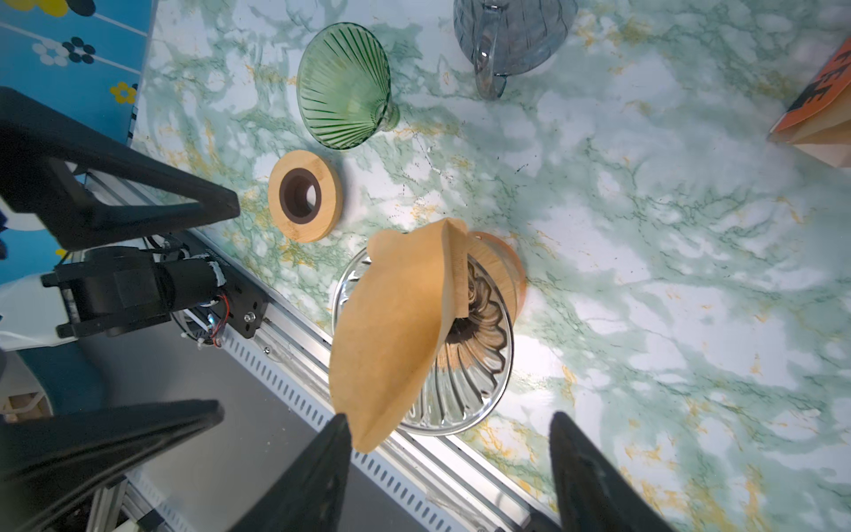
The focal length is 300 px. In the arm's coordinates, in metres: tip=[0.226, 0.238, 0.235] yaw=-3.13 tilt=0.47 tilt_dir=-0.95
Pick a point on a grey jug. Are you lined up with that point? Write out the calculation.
Grey jug: at (509, 34)
Where the gripper would land: (507, 291)
Error right in the picture: about 0.004 m
Error up in the picture: about 0.200 m
Picture right, in the arm's axes = (cos(yaw), sin(yaw)) = (cos(-3.13), sin(-3.13)) = (-1.000, -0.012)
Picture up, in the arm's axes = (-sin(yaw), cos(yaw)) = (0.012, -1.000)
Move = error right * picture right + error up * picture up = 0.004 * (-1.000, -0.012) + 0.200 * (0.012, -1.000) = (-0.002, -0.200) m
Goal = tip + move = (0.226, 0.238) + (-0.002, -0.200) = (0.224, 0.038) m
Distance to move = sqrt((-0.002)^2 + (-0.200)^2) = 0.200 m
Lined up (within 0.02 m)? 0.200 >= 0.02, so no
